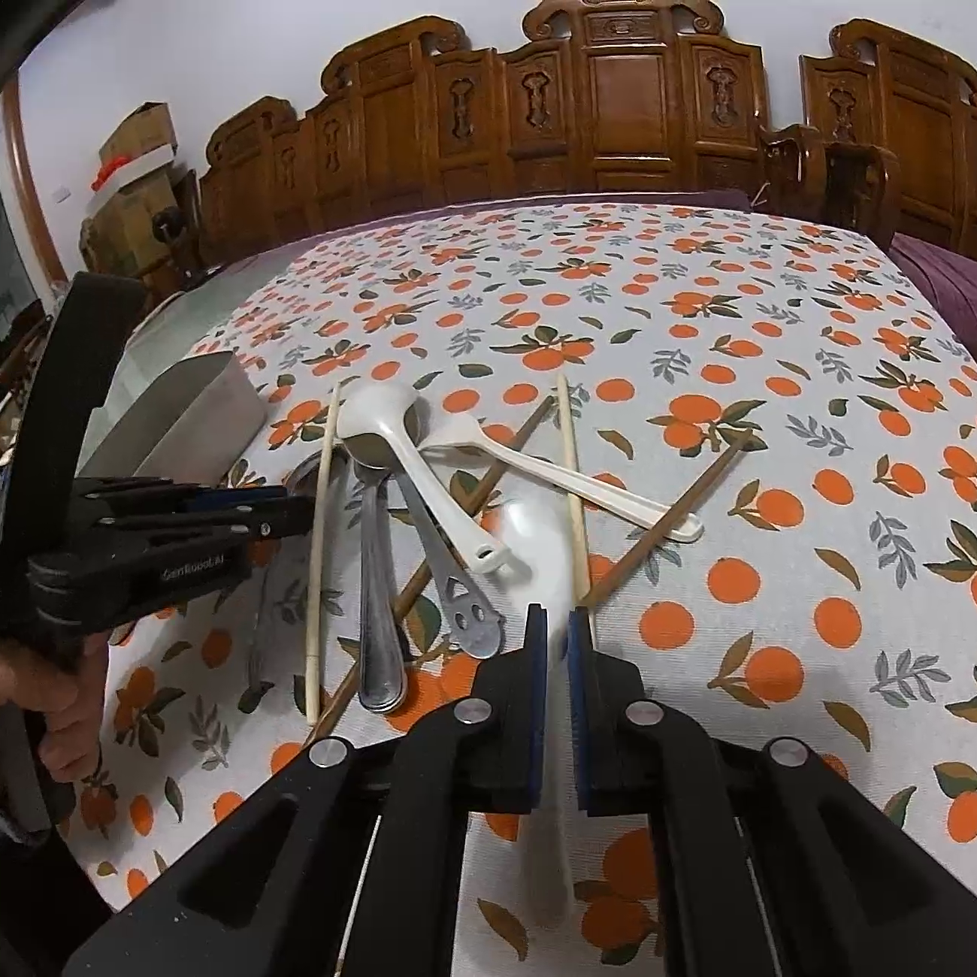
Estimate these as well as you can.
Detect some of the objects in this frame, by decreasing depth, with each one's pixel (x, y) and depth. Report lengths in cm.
wooden chopstick: [579, 538], 18.7 cm
wooden chopstick: [615, 577], 17.4 cm
wooden chopstick: [313, 639], 16.9 cm
metal spoon: [475, 627], 16.4 cm
metal spoon: [382, 681], 15.1 cm
wooden chopstick: [330, 717], 14.6 cm

